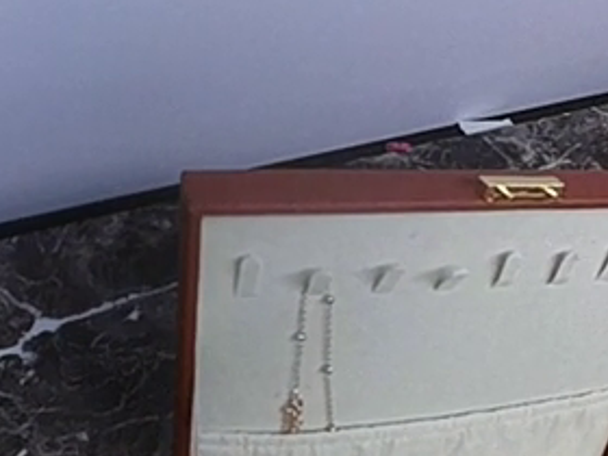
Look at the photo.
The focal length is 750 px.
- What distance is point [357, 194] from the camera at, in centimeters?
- 24.7 centimeters
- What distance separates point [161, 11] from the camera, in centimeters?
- 47.6 centimeters
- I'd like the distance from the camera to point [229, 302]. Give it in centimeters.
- 26.4 centimeters
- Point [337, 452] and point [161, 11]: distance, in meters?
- 0.311 meters
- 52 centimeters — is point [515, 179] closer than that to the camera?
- yes
